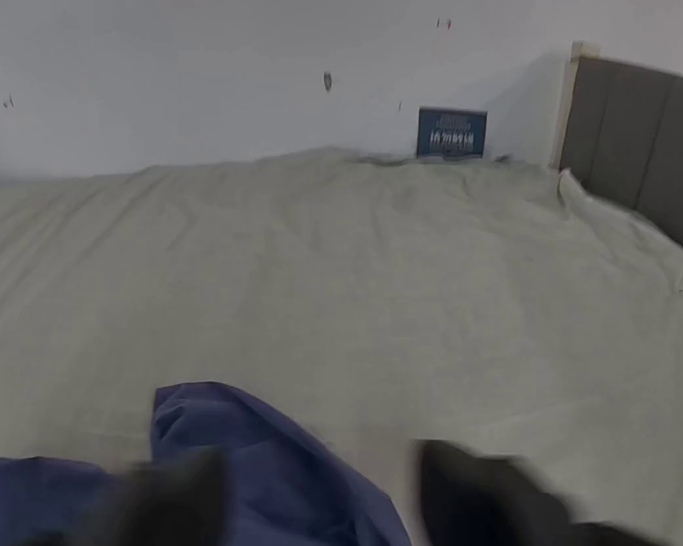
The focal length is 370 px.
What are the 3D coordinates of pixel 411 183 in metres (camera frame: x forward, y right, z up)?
(0.671, 0.129, 0.166)

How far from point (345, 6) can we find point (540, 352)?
2.661 ft

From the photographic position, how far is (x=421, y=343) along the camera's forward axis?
0.33 m

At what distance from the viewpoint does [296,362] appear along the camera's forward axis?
1.040ft

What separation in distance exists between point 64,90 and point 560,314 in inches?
47.97

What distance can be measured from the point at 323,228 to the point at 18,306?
435mm

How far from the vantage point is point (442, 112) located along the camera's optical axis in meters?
0.85

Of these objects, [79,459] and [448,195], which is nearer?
[79,459]

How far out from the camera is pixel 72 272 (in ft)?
1.42

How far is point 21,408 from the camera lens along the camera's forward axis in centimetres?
25.0

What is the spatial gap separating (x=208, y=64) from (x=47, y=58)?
509 millimetres

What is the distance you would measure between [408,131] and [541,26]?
1.493ft

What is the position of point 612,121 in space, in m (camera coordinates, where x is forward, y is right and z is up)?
(0.576, 0.535, 0.300)

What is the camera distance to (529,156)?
90.8cm

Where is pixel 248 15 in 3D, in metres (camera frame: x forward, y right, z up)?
(0.722, -0.209, 0.602)

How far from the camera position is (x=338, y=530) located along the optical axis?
0.626 ft

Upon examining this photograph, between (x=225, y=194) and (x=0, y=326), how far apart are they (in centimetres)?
43.3

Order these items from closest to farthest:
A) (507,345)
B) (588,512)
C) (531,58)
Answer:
(588,512)
(507,345)
(531,58)

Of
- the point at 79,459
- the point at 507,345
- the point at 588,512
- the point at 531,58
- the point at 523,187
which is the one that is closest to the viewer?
the point at 588,512

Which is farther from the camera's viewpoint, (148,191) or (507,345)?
(148,191)

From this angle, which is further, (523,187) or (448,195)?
(523,187)

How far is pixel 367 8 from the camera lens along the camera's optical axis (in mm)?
721

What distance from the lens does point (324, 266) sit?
437mm
